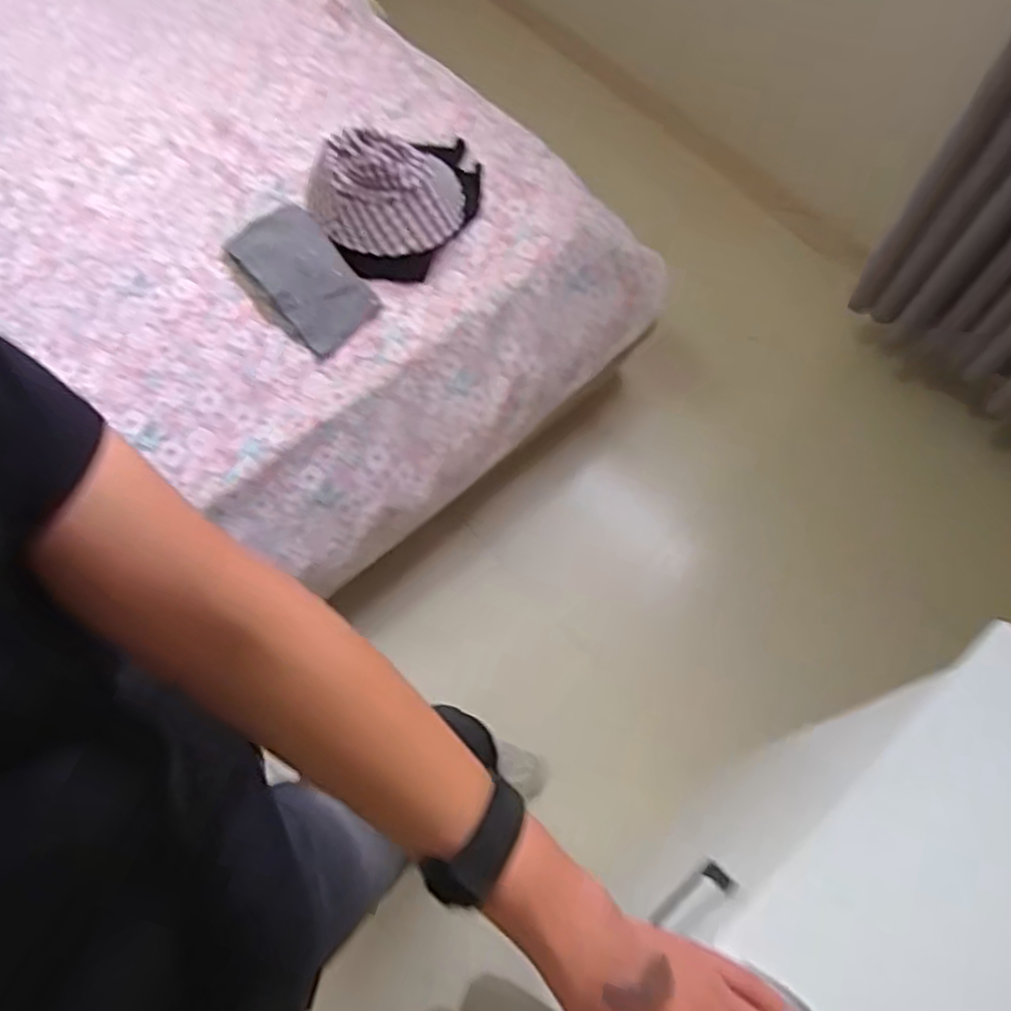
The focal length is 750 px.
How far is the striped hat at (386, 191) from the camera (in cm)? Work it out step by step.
Opposite edges: (307, 195), (464, 195)
Real size ≈ 27.7 cm
Apparent size = 464 − 307 = 157 px
Depth = focal length × real size ÷ apparent size = 750 × 27.7 ÷ 157 = 132.3 cm
